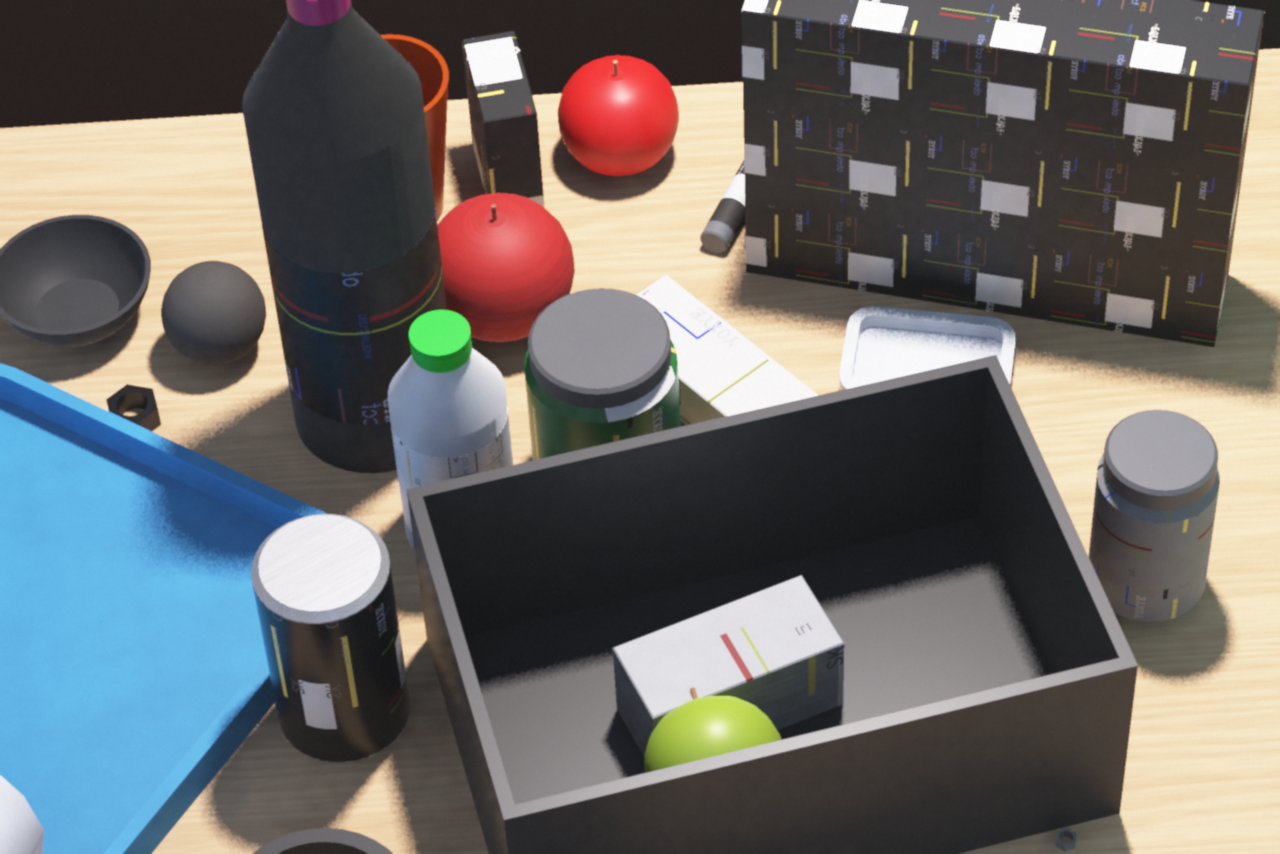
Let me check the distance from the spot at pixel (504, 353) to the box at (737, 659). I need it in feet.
~0.9 ft
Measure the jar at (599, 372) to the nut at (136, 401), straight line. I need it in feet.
Approximately 0.9 ft.
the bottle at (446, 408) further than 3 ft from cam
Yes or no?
Yes
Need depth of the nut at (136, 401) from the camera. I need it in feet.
Estimated at 6.2 ft.
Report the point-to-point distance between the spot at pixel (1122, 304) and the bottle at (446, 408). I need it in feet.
The distance is about 1.3 ft.
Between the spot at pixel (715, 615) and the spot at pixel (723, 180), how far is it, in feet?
1.2 ft or so.
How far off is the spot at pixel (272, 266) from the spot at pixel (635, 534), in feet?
Best guess: 0.7 ft.
